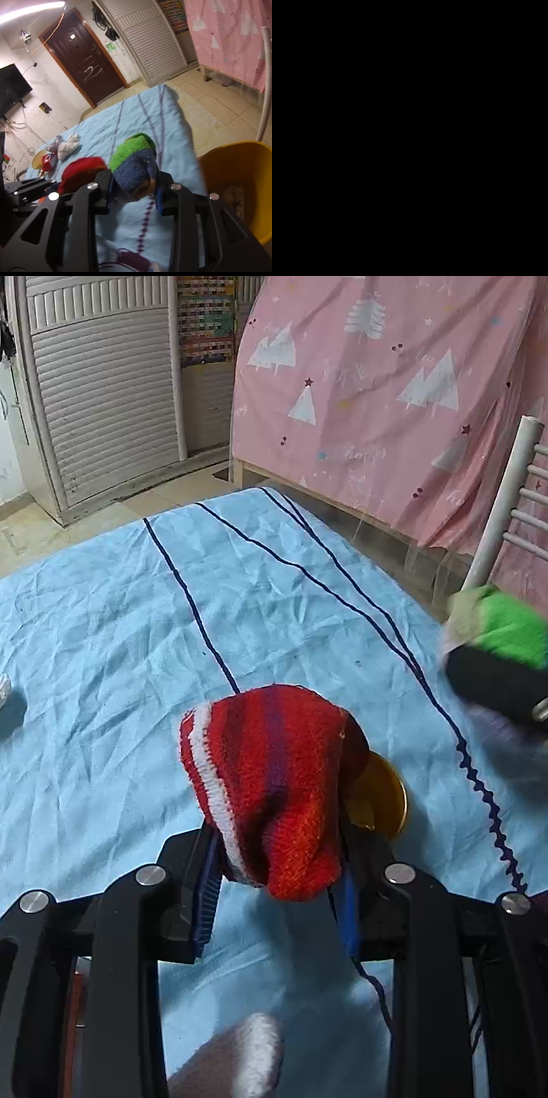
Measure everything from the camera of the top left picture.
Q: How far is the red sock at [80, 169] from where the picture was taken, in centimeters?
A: The depth is 14.0 cm.
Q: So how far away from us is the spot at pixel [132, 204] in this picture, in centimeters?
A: Close to 13.4 cm.
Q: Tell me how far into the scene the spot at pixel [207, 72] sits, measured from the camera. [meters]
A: 1.334 m or so.
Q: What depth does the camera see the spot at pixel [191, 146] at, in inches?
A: Looks like 6.1 in.
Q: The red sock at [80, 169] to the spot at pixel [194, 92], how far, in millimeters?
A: About 1597 mm.
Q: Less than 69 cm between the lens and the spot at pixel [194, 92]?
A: no
